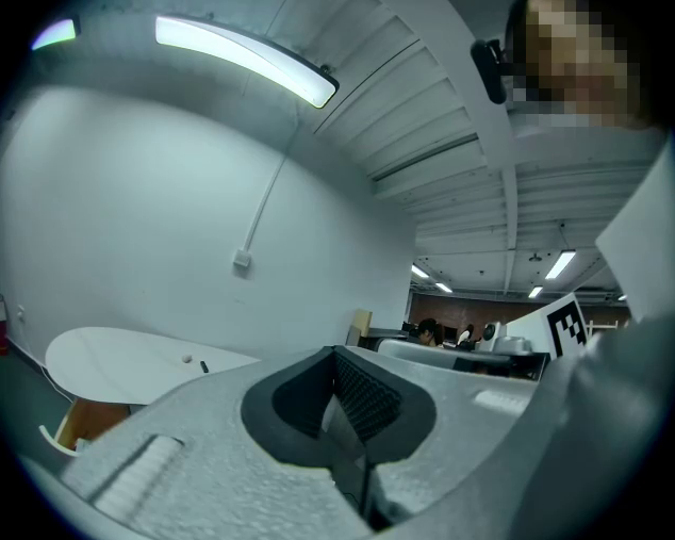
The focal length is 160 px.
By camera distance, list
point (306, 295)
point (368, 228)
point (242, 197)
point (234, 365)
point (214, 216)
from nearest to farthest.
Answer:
point (234, 365), point (214, 216), point (242, 197), point (306, 295), point (368, 228)

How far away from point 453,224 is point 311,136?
216.6 centimetres

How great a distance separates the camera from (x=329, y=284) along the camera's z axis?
131.6 cm

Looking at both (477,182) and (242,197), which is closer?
(242,197)

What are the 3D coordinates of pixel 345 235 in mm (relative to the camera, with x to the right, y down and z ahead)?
(71, -304, 1410)

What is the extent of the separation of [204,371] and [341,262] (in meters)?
1.19

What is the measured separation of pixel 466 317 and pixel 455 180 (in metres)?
4.93

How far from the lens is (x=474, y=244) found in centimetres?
228.2

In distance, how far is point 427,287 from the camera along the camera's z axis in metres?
4.44

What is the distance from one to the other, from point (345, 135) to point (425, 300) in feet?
17.84

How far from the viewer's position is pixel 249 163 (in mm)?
911

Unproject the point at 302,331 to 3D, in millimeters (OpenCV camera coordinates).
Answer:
(-264, 474, 1172)

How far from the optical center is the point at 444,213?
6.135ft

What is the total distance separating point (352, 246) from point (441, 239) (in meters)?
1.98

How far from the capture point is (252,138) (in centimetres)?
90.2

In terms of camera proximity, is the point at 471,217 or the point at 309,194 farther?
the point at 471,217

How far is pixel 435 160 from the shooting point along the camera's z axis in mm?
1153

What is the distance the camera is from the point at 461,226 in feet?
6.53

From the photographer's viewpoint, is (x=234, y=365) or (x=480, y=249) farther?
(x=480, y=249)

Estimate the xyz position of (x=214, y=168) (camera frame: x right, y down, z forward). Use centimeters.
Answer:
(-79.0, -65.0, 78.0)

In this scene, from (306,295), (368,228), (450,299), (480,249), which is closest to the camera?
(306,295)

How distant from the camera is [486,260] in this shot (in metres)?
2.57

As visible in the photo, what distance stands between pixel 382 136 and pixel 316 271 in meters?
1.28
